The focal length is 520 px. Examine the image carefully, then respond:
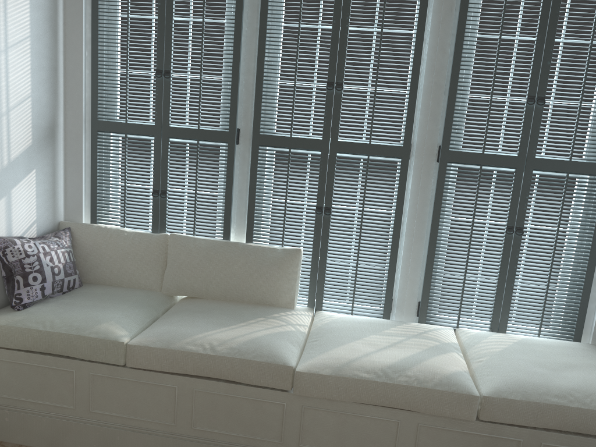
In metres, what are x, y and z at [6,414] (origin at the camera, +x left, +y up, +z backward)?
(1.42, -0.93, -2.51)

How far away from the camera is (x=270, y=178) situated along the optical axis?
289cm

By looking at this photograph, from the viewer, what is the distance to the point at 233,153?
289 centimetres

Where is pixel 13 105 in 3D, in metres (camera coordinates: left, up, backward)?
(1.43, 0.59, -2.59)

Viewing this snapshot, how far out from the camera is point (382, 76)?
8.85 ft

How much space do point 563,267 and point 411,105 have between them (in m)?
1.18

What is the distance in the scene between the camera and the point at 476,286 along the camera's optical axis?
9.27 ft

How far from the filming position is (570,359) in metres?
2.46

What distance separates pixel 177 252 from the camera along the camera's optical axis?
293 centimetres

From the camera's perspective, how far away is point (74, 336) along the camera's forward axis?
238 centimetres

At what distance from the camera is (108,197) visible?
3.05 metres

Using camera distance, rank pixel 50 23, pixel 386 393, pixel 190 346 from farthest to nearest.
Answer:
pixel 50 23 → pixel 190 346 → pixel 386 393

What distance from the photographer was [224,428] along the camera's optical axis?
2358 millimetres

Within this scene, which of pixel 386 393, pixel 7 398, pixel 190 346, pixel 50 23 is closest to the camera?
pixel 386 393

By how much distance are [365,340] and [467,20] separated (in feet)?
5.49

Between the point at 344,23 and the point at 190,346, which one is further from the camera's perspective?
the point at 344,23

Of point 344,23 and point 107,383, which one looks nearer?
point 107,383

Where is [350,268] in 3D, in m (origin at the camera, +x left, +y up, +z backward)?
(-0.29, -0.25, -2.91)

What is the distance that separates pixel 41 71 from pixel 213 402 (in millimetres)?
1955

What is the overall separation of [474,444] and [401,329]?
650 mm

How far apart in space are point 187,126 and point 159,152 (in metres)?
0.22

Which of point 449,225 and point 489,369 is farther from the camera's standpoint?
point 449,225

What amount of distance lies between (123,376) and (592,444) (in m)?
2.04
